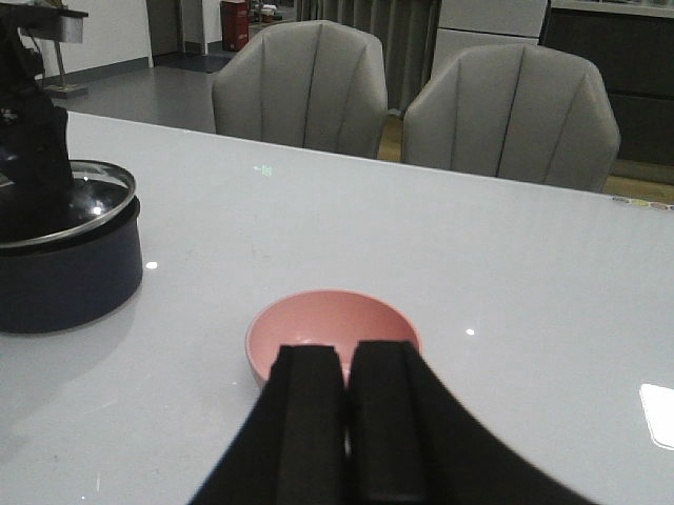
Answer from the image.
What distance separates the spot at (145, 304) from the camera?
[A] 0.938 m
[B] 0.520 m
[B]
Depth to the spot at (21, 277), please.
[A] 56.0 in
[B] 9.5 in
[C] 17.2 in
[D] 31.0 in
[C]
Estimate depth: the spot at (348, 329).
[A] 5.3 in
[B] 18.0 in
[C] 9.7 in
[B]
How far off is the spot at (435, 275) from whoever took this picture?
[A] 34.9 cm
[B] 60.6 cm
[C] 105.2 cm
[B]
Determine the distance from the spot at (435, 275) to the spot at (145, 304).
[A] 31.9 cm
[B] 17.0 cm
[A]
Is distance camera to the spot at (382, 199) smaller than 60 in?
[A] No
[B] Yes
[B]
